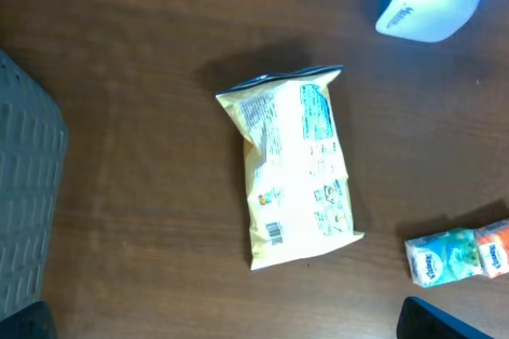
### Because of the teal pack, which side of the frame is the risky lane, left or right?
Right.

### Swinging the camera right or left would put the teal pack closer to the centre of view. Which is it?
Right.

